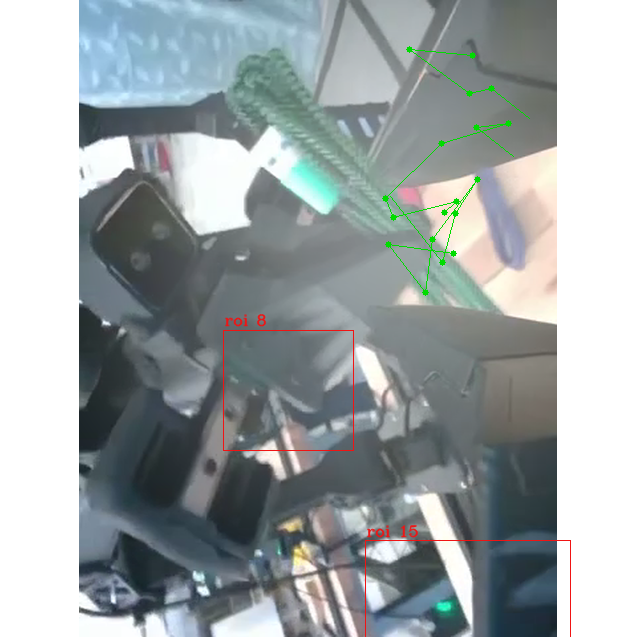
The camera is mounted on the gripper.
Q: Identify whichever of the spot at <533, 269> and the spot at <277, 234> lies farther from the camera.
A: The spot at <533, 269>.
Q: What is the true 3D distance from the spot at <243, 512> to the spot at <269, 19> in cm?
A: 264.7 centimetres.
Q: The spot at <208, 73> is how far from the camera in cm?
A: 230.1 centimetres.
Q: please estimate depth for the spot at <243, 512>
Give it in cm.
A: 15.9 centimetres.
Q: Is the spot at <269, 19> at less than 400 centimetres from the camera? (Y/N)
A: Y.
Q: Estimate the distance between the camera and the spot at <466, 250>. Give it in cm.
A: 47.6 centimetres.
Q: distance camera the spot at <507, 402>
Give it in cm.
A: 4.2 centimetres.
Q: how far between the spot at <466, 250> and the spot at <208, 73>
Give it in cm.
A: 237.4 centimetres.
